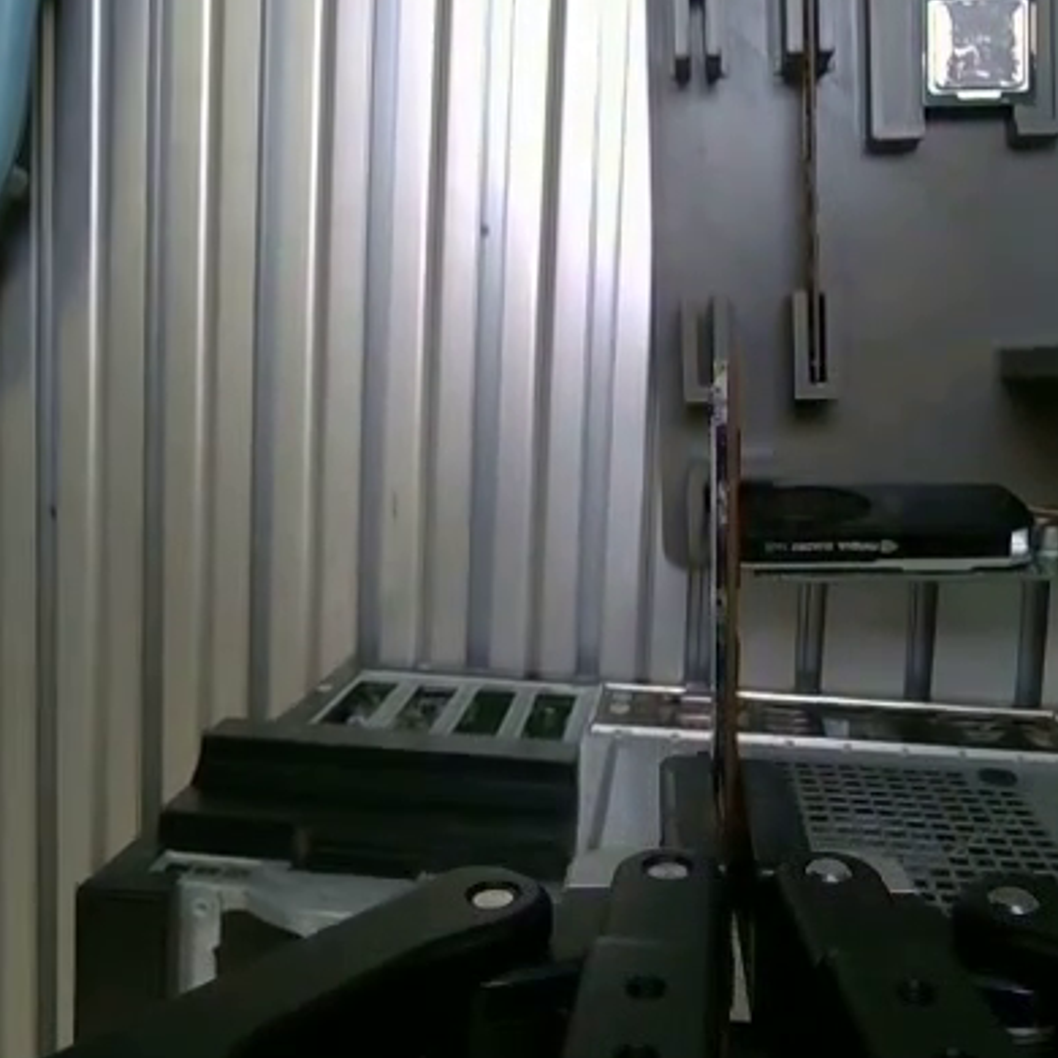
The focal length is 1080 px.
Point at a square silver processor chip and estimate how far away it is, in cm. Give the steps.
Pixel: (977, 28)
Opposite edges: (926, 46), (1032, 46)
Apparent span = 1032 - 926 = 106 px
Actual span ~ 3.4 cm
Depth = focal length * actual span / apparent span = 1080 * 3.4 / 106 = 34.6 cm
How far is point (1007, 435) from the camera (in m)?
0.361
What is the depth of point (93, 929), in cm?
21.6
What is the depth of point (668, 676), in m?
0.379
